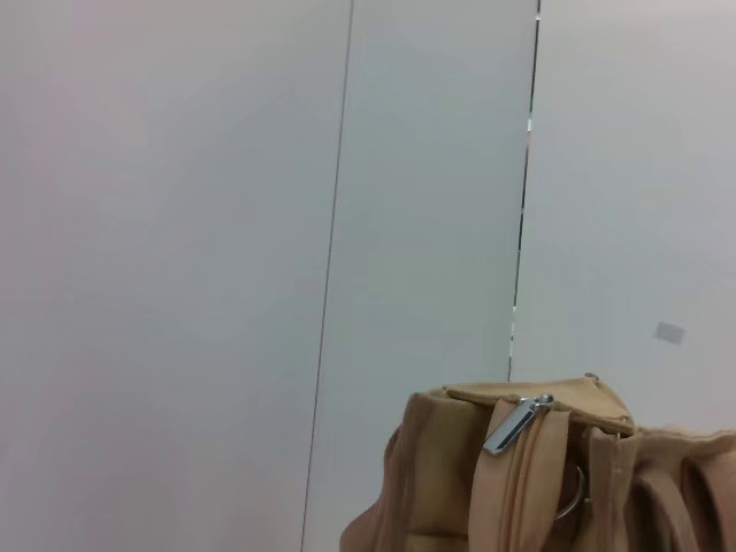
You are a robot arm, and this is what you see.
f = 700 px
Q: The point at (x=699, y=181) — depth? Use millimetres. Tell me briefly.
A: The estimated depth of the point at (x=699, y=181) from the camera is 882 millimetres.
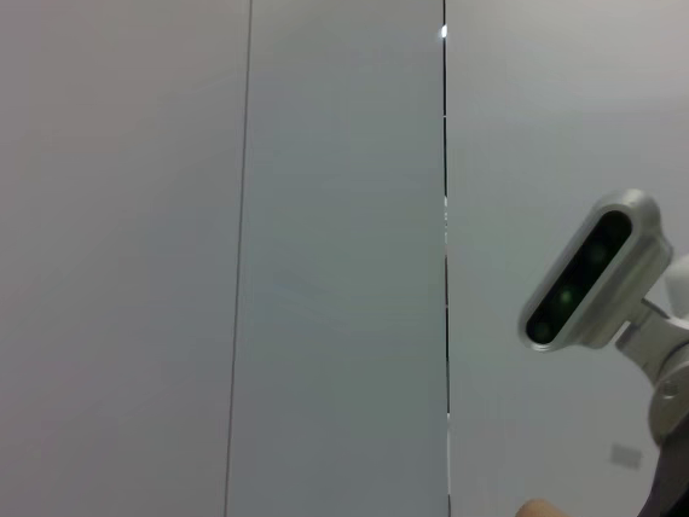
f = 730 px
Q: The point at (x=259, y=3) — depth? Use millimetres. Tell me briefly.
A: The estimated depth of the point at (x=259, y=3) from the camera is 627 millimetres.
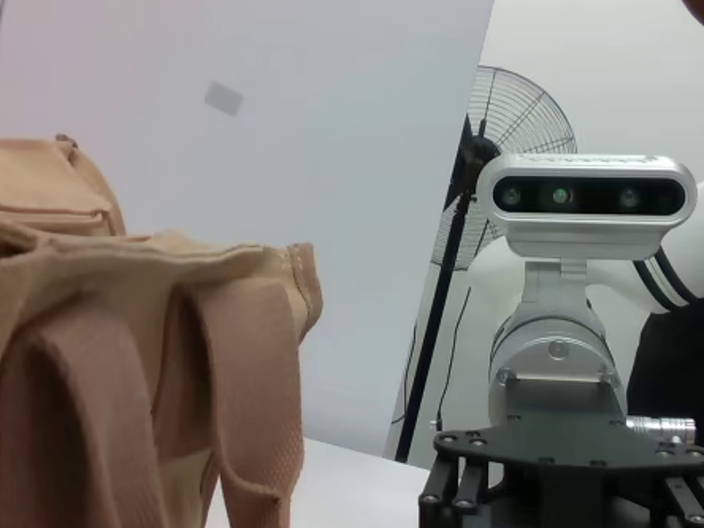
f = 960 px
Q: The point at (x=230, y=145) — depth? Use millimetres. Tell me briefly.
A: The estimated depth of the point at (x=230, y=145) from the camera is 883 millimetres.
